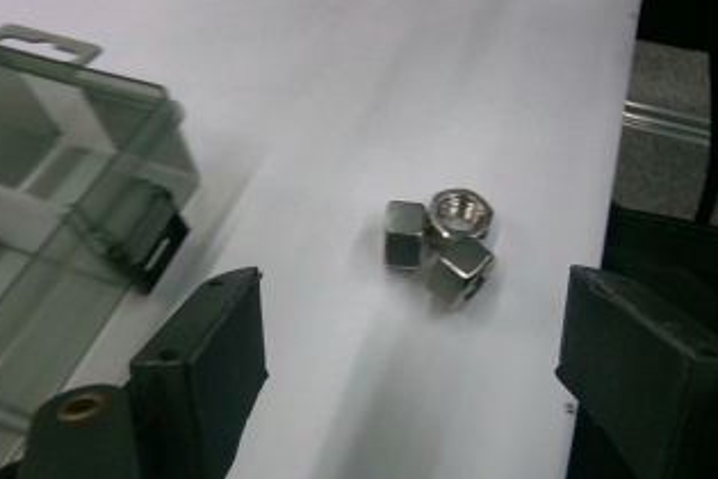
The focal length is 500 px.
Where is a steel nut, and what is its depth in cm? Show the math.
Position in the image: (461, 268)
Edges: (436, 295), (484, 246)
Apparent size = sqrt((484 - 436)^2 + (295 - 246)^2) = 69 px
Real size ≈ 2.1 cm
Distance from the camera = focal length * real size / apparent size = 500 * 2.1 / 69 = 15.2 cm
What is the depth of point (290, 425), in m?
0.142
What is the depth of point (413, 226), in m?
0.152
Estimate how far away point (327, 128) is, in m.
0.202
